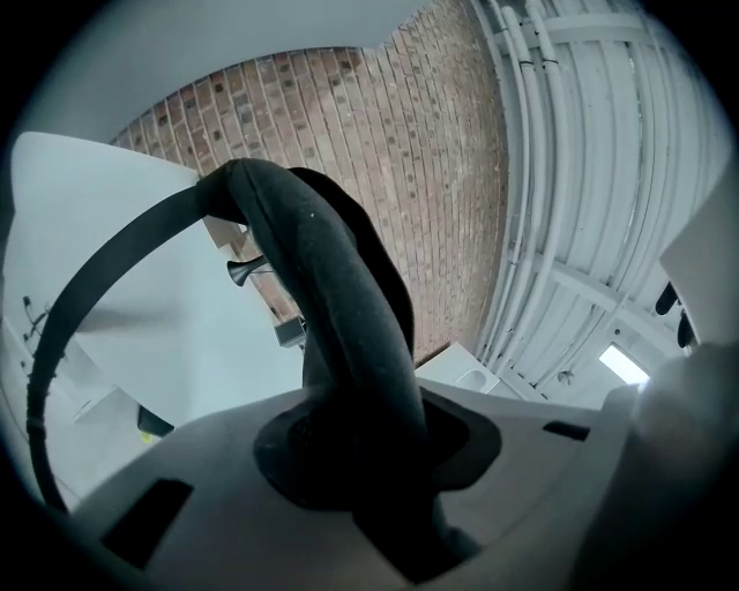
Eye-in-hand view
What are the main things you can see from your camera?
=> Black straps, brick wall, white panels, pipes, ceiling light
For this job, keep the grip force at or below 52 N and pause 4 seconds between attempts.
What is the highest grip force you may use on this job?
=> The highest grip force I may use is 52 N.
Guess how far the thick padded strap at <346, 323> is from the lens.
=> 71 mm
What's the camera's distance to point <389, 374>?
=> 71 mm
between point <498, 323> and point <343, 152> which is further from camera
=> Point <498, 323>
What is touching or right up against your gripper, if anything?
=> A thick black padded strap
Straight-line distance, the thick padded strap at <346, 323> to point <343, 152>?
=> 755 mm
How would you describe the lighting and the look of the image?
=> Dim and cool-toned, with fisheye distortion
